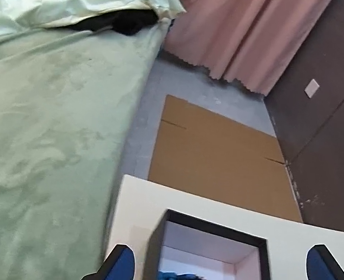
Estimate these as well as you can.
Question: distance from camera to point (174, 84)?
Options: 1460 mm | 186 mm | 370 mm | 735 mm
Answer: 1460 mm

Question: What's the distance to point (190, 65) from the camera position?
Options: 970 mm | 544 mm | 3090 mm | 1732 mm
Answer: 1732 mm

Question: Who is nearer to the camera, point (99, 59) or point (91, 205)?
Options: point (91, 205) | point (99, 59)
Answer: point (91, 205)

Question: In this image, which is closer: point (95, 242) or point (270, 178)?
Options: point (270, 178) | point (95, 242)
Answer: point (95, 242)

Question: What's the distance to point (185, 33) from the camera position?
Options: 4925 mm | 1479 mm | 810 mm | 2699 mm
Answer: 1479 mm

